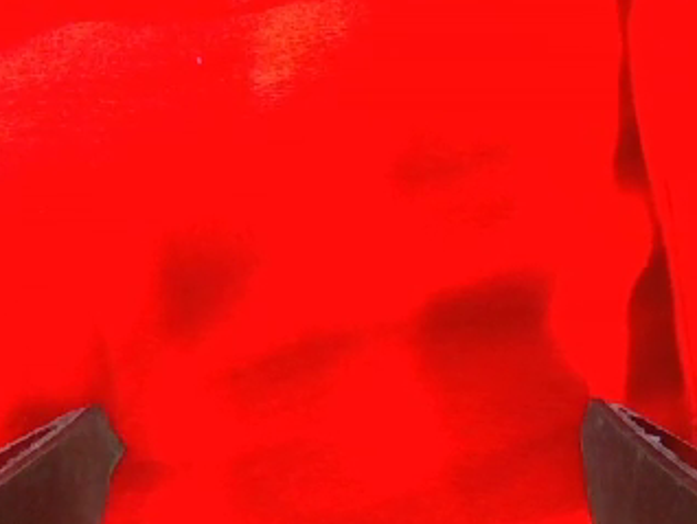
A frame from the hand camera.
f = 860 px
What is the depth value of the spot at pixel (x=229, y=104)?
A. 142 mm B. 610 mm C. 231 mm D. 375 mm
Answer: A. 142 mm
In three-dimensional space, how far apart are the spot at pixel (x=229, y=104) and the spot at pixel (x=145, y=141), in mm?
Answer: 15 mm
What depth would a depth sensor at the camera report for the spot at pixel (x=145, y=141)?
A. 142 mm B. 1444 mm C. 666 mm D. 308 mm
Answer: A. 142 mm
